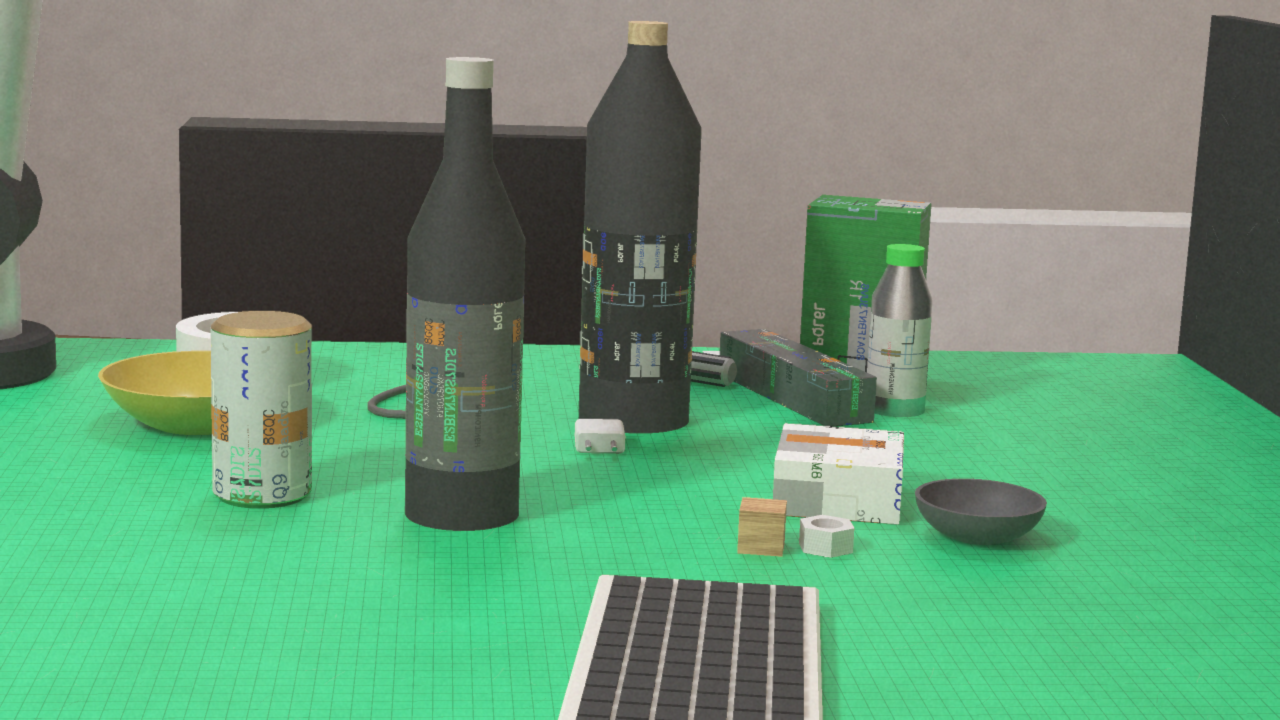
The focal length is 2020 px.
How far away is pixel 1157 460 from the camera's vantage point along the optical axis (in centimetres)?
154.0

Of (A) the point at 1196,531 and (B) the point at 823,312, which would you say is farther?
(B) the point at 823,312

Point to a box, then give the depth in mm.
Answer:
(801, 377), 1629 mm

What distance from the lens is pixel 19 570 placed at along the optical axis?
1209 millimetres

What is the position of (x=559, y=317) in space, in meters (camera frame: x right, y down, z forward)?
(-0.121, -0.064, 3.036)

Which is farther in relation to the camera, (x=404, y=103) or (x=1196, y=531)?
(x=404, y=103)

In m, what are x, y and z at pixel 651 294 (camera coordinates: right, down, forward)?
(0.009, -0.050, 1.537)

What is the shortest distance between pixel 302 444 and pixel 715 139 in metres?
3.163

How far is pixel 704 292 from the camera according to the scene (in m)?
4.519

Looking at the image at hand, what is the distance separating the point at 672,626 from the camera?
43.70 inches

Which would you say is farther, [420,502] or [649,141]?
[649,141]

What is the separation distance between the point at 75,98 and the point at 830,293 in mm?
3167

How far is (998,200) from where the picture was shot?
4437 mm

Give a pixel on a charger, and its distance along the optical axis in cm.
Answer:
[599, 436], 149.8 cm

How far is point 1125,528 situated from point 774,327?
10.380 ft

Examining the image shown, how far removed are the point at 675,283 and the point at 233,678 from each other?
586 millimetres

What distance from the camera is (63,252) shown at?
4576mm

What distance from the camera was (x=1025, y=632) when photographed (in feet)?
3.836

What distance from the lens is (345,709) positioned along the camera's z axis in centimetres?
102.6
